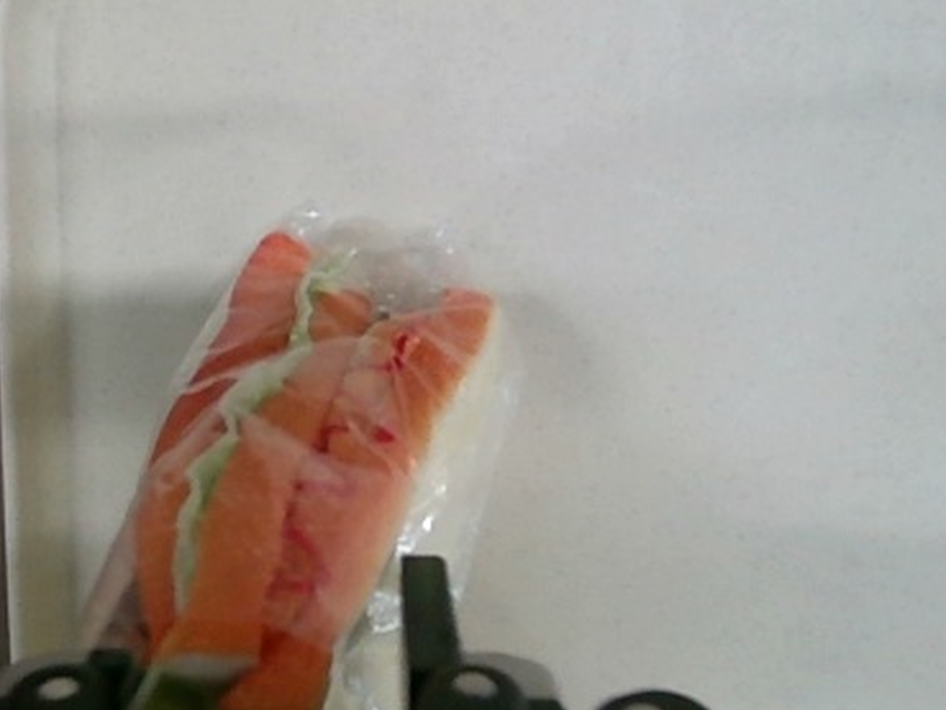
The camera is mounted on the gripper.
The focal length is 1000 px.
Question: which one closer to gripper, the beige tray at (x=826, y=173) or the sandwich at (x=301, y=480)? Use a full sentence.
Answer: Measured against the beige tray at (x=826, y=173) and the sandwich at (x=301, y=480), the gripper tips sit closer to the sandwich.

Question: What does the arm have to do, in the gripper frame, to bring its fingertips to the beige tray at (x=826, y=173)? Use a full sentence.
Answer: In the gripper's frame, the offset from the fingertips to the beige tray at (x=826, y=173) is 0.110 m to the right, 0.068 m up and 0.059 m forward.

